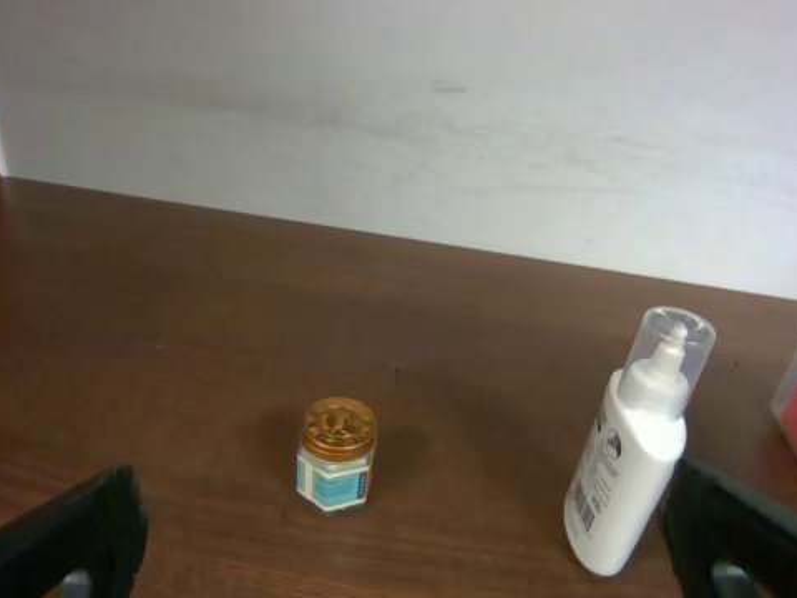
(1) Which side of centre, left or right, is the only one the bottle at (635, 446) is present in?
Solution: right
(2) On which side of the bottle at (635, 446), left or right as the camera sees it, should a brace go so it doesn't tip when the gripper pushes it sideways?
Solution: right
